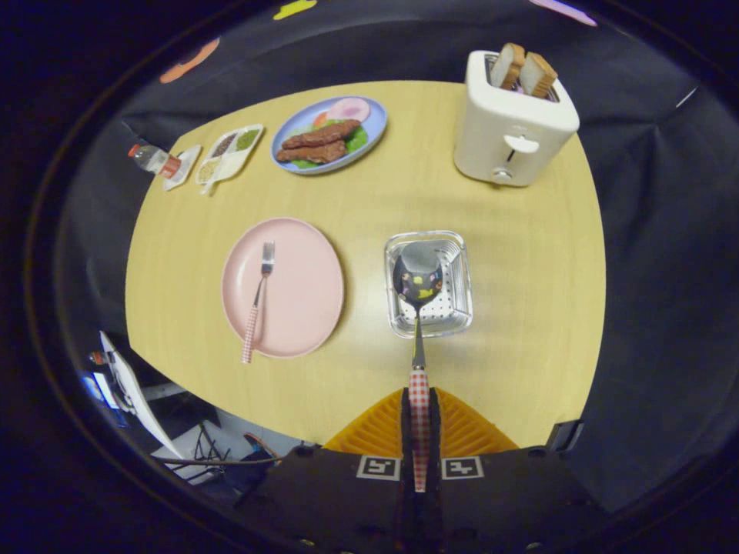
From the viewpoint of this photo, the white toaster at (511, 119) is 15.3 cm away.
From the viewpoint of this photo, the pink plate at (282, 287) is 33.4 cm away.
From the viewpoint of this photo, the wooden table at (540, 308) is 25.7 cm away.
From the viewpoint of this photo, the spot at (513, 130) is 16.6 cm away.
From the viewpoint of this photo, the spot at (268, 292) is 33.8 cm away.
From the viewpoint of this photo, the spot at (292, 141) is 33.0 cm away.
